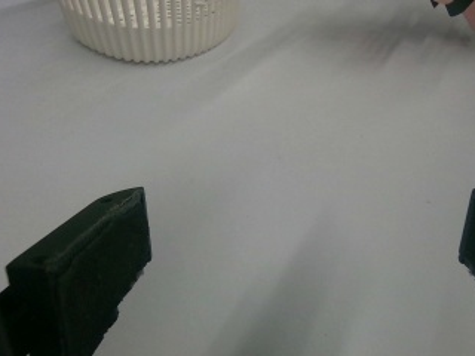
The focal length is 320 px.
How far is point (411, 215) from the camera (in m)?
0.207
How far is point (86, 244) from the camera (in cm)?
6.3
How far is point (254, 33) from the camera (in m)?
0.319
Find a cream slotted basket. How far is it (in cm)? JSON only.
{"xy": [135, 30], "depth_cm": 23.0}
